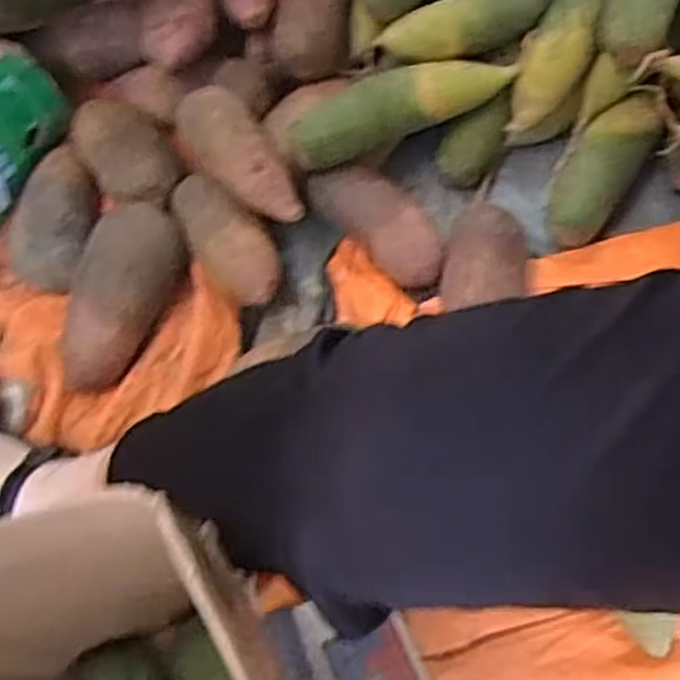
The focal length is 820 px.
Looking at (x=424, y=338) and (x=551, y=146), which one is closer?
(x=424, y=338)

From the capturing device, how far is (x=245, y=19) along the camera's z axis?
726 millimetres

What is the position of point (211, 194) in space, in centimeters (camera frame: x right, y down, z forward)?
(-11.0, -12.6, 70.4)

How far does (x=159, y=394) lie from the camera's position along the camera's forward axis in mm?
713

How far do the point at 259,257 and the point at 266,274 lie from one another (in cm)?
1.6

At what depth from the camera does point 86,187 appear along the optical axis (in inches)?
29.46

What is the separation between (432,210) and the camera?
773 millimetres

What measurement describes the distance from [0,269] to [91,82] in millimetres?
214

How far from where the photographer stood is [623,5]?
2.104 feet

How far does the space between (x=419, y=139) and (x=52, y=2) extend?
421 millimetres

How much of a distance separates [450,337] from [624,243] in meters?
0.481

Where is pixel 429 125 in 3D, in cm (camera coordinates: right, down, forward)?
(8.1, -19.3, 72.5)

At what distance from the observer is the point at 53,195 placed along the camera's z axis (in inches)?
28.45

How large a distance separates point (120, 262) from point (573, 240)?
39.7 centimetres

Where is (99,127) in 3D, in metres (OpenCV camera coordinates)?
(-0.221, -0.196, 0.753)

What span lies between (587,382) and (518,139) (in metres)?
0.525

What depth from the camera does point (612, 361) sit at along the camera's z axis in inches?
11.54

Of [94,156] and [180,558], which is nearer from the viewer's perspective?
[180,558]

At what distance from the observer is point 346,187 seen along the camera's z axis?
71.4 cm

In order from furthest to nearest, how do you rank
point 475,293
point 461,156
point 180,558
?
point 461,156 > point 475,293 > point 180,558

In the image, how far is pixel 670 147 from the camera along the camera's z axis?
2.255 ft

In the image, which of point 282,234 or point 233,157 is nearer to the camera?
point 233,157

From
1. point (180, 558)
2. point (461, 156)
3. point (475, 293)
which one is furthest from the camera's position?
point (461, 156)
